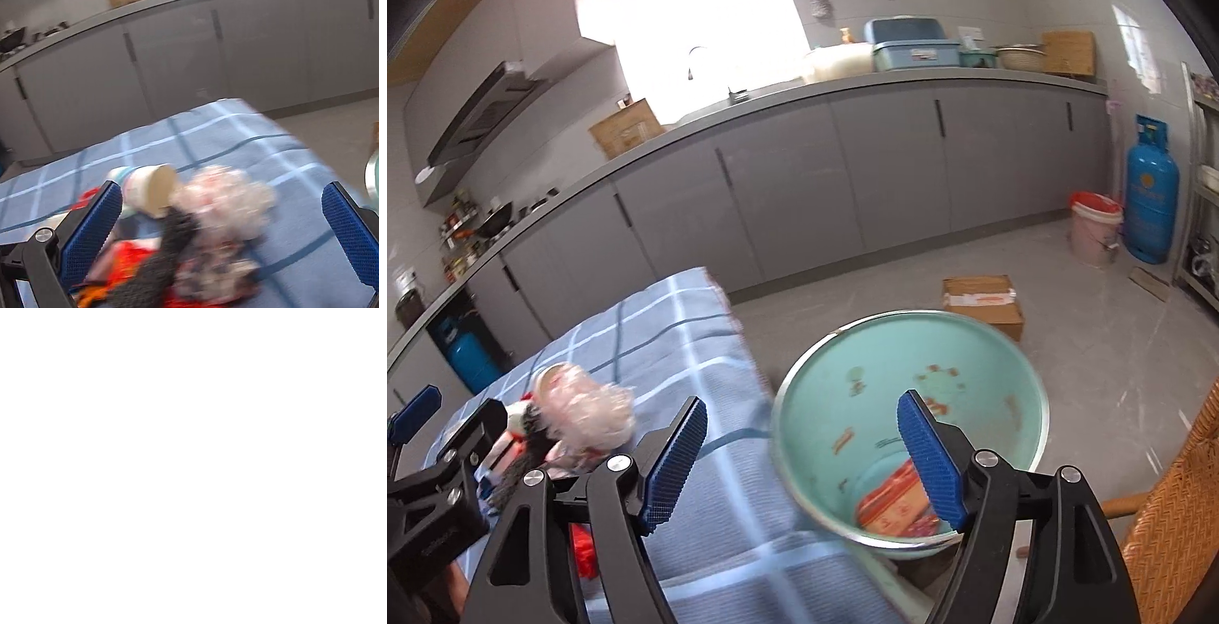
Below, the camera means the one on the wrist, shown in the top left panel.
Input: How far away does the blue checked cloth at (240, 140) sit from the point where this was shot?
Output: about 40.4 centimeters
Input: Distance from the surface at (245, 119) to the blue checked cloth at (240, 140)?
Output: about 7.3 centimeters
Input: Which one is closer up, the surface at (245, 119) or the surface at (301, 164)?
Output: the surface at (301, 164)
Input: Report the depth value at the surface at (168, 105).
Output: about 128.5 centimeters
